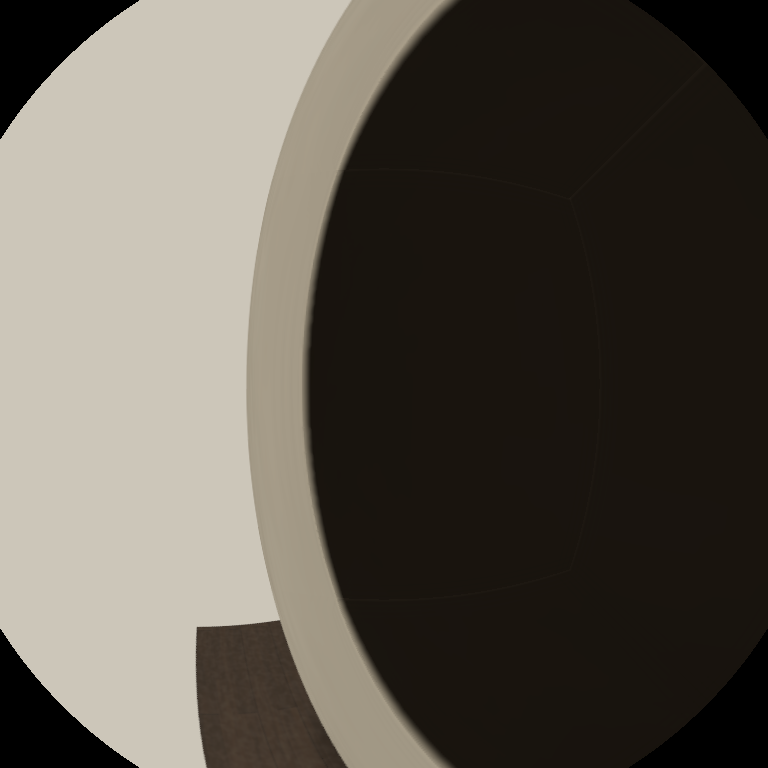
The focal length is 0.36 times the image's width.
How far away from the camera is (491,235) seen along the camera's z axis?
61 mm

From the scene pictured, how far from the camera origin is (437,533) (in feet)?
0.261

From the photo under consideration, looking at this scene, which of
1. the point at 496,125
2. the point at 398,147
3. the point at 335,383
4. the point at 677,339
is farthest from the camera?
the point at 335,383

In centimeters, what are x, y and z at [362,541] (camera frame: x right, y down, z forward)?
(-1.2, 8.6, 13.2)

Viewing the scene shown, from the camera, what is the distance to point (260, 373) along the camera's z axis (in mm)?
66

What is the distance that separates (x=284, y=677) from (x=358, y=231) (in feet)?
7.088

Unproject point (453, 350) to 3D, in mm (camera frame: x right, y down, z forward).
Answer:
(20, -10, 76)

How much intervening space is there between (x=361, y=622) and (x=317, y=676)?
14.2cm

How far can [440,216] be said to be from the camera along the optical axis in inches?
3.07

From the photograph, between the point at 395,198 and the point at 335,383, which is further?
the point at 335,383

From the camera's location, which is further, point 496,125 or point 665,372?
point 496,125

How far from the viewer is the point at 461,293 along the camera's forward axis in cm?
7.2

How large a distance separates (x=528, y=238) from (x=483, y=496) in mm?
65

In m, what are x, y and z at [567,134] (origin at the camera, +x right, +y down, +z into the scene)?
(0.043, -0.058, 0.034)

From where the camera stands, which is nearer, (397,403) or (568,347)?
(568,347)

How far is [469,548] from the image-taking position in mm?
67

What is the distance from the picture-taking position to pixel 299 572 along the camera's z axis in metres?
0.027

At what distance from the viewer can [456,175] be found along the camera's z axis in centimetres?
6.9

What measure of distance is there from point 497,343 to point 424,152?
8.7cm

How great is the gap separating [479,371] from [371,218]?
0.104 meters

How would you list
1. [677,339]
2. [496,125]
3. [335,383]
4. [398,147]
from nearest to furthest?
1. [677,339]
2. [496,125]
3. [398,147]
4. [335,383]

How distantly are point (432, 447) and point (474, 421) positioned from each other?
20 mm

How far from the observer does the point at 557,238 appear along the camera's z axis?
1.76 inches
